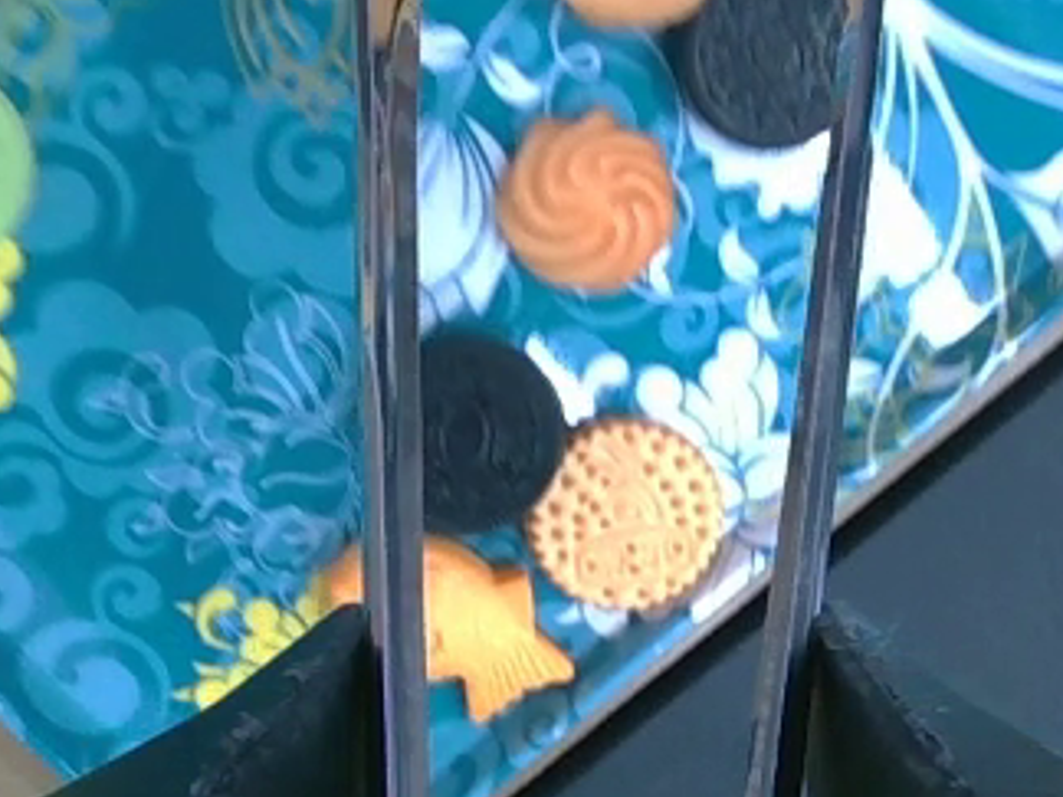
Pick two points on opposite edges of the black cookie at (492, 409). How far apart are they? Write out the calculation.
True size ~ 4.3 cm
Edge pixels: (491, 338), (496, 524)
Apparent size = sqrt((496 - 491)**2 + (524 - 338)**2) = 186 px
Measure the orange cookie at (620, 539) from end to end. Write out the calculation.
True size ~ 4.7 cm
Edge pixels: (586, 601), (679, 435)
Apparent size = sqrt((679 - 586)**2 + (601 - 435)**2) = 190 px
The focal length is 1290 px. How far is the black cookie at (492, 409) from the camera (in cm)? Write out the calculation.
Depth = focal length * true size / apparent size = 1290 * 4.3 / 186 = 29.8 cm
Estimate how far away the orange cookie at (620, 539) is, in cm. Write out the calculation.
Depth = focal length * true size / apparent size = 1290 * 4.7 / 190 = 31.9 cm
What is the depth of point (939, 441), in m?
0.337
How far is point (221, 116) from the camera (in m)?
0.288
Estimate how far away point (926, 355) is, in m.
0.328
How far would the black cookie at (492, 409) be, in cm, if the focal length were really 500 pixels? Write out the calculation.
Depth = focal length * true size / apparent size = 500 * 4.3 / 186 = 11.6 cm
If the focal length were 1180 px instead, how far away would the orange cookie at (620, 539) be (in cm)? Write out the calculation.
Depth = focal length * true size / apparent size = 1180 * 4.7 / 190 = 29.2 cm
